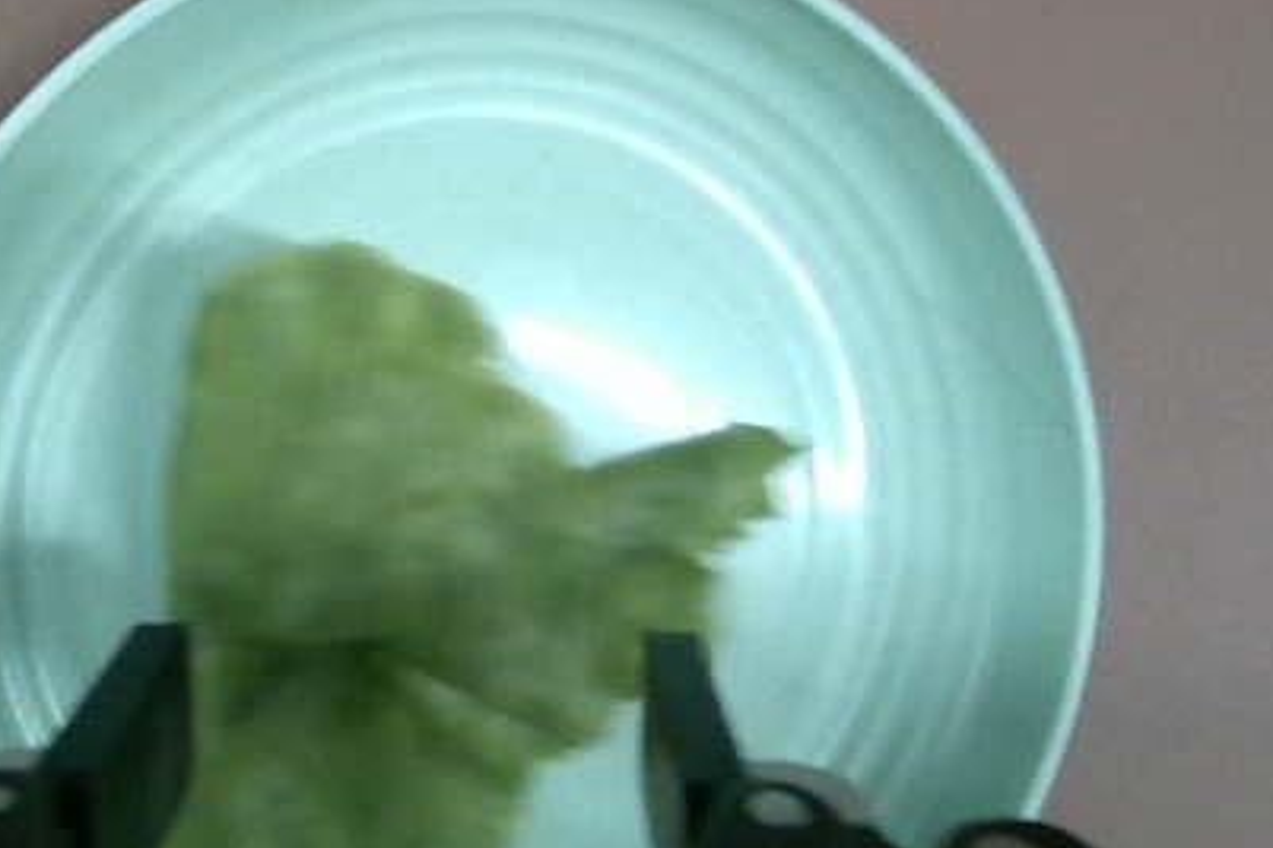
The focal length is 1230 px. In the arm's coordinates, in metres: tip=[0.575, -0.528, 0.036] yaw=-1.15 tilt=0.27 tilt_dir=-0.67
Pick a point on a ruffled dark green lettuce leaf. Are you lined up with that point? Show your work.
Ruffled dark green lettuce leaf: pixel (385, 646)
Where the gripper would land: (392, 679)
Offset right in the image: about 0.000 m
Offset up in the image: about 0.005 m
Image right, in the arm's axes = (cos(yaw), sin(yaw)) = (cos(-1.15), sin(-1.15)) = (0.408, -0.913)
Image up, in the arm's axes = (-sin(yaw), cos(yaw)) = (0.913, 0.408)
Move = offset right * image right + offset up * image up = 0.000 * (0.408, -0.913) + 0.005 * (0.913, 0.408) = (0.005, 0.002) m
New position = tip + move = (0.575, -0.528) + (0.005, 0.002) = (0.580, -0.526) m
Length of the move = sqrt(0.005^2 + 0.002^2) = 0.005 m
Lined up (within 0.02 m)? 0.005 < 0.02, so yes
